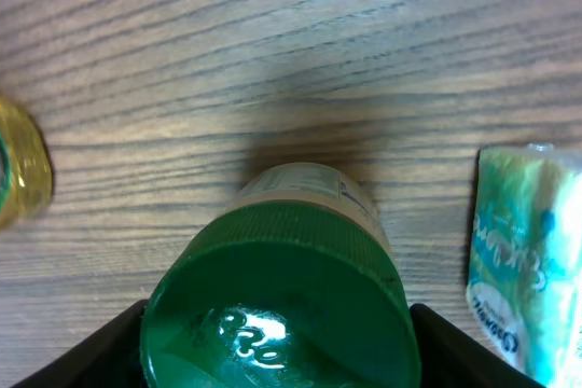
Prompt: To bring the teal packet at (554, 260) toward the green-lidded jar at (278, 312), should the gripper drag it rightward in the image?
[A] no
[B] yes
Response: [A]

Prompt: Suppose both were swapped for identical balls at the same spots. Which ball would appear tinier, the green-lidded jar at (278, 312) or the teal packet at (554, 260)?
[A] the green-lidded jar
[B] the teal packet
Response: [B]

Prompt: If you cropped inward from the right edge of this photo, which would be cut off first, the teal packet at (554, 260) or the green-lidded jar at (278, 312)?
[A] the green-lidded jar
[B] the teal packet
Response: [B]

